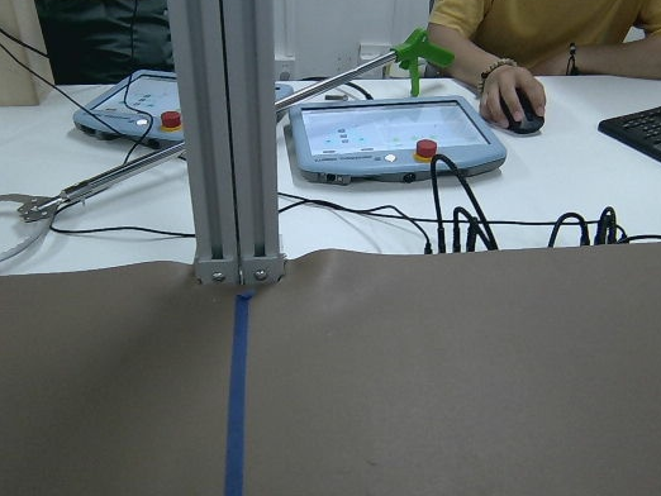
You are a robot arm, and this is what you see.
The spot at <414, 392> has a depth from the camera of 384 mm.
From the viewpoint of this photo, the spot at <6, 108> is 983 mm away.
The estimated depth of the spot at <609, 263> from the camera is 498 mm.
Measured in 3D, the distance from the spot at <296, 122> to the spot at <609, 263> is 527 mm.
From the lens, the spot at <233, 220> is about 431 mm away.
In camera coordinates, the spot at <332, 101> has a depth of 1003 mm.
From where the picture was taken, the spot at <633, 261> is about 500 mm away.
